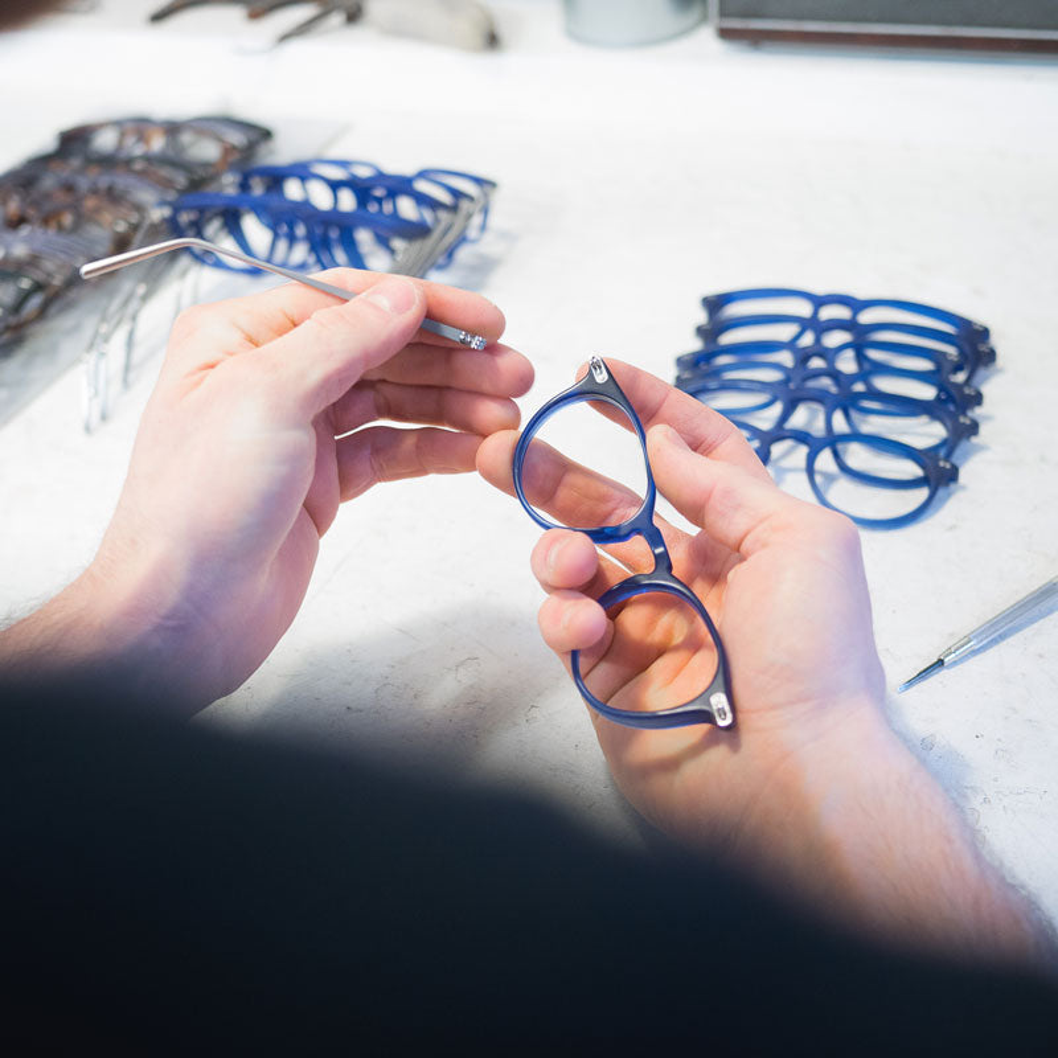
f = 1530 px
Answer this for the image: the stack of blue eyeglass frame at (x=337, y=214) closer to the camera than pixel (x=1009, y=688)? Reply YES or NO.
NO.
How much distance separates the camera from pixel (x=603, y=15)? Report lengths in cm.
90.0 centimetres.
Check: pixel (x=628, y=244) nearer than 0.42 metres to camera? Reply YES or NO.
NO.
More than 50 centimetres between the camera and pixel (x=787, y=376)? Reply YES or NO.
YES.
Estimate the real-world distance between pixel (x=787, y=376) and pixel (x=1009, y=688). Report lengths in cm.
The distance is about 18.6 centimetres.
